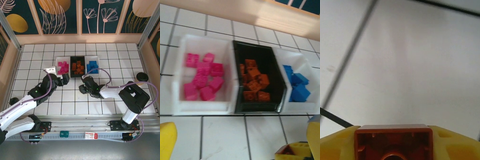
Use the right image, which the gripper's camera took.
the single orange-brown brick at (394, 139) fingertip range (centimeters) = 1.8
